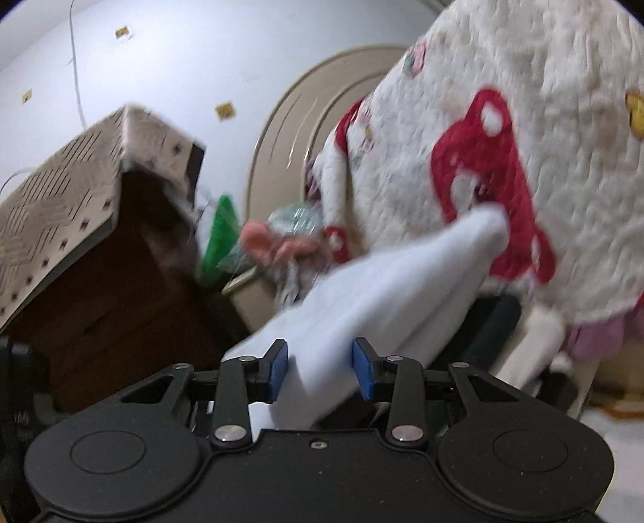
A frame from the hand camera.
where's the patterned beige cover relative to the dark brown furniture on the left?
The patterned cover is on top of the dark brown furniture.
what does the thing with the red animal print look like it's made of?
It looks like quilted fabric.
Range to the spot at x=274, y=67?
112.9 centimeters
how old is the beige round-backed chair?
Can't tell from the photo.
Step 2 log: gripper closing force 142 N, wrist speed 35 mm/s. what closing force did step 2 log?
142 N
